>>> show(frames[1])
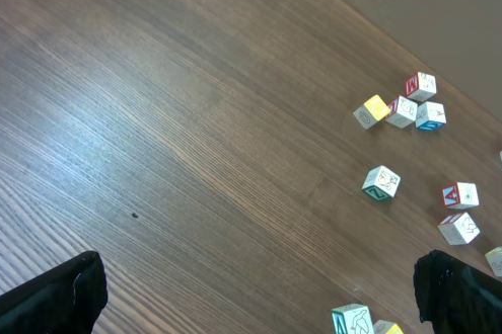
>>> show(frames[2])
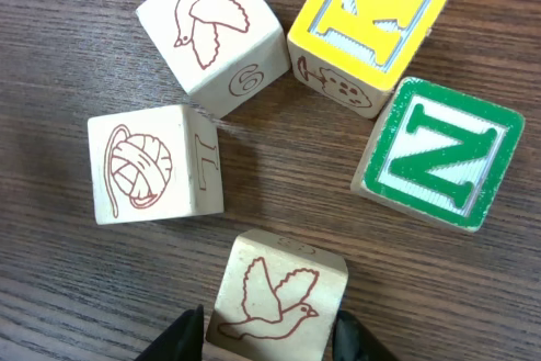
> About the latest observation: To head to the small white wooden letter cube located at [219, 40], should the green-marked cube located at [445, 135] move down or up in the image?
Up
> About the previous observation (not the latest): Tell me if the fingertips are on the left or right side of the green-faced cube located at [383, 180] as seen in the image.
Left
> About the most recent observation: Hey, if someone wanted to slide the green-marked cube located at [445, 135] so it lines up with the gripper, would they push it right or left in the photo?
Left
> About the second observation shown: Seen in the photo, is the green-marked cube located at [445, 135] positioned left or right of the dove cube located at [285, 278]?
Right
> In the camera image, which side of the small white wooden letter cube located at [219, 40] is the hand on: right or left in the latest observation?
Right
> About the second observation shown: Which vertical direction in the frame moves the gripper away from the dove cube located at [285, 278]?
Down
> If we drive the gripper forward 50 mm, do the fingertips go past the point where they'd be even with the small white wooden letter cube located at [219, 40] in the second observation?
Yes
